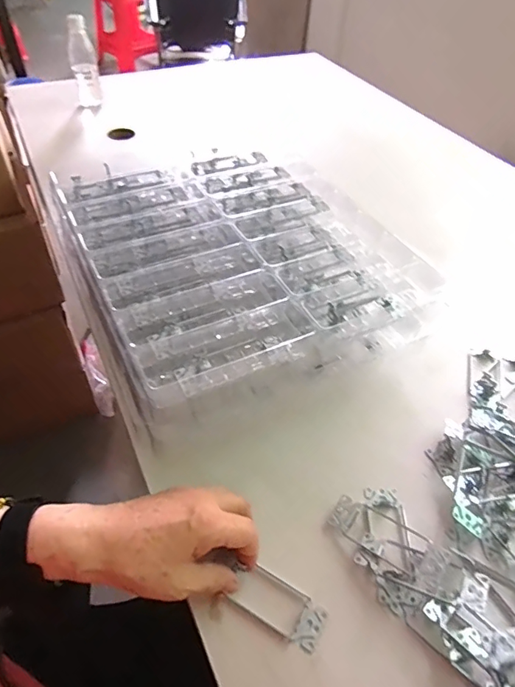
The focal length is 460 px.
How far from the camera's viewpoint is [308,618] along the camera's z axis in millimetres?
384

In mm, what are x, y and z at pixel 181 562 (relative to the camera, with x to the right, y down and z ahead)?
(-57, 162, 340)

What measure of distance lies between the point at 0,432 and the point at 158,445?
1.037 meters

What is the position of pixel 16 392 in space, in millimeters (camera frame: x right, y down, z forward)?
(-643, 131, 1228)

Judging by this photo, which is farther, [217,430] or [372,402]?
[372,402]

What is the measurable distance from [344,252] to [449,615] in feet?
1.245

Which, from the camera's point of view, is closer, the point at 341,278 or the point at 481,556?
the point at 481,556

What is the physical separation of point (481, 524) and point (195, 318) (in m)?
0.338

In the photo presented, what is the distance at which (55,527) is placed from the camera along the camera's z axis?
32.4 cm

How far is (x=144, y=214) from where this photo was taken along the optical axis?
57.0 cm

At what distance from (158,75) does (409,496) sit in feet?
4.053

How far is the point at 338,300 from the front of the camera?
50.3 cm

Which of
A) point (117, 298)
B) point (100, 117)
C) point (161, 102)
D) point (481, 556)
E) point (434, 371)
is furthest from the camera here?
point (161, 102)

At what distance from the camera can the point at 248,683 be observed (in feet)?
1.165

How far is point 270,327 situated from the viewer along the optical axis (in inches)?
18.60

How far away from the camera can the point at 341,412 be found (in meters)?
0.505

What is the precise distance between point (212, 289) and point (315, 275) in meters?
0.118

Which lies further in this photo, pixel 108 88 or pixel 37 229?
pixel 108 88

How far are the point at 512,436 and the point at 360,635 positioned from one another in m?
0.258

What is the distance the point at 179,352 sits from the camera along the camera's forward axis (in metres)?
0.443

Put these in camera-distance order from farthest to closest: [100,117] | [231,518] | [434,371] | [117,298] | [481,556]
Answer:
[100,117] → [434,371] → [117,298] → [481,556] → [231,518]

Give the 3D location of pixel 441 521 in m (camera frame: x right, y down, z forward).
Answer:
(0.178, 0.172, 0.445)

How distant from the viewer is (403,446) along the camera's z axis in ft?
1.633
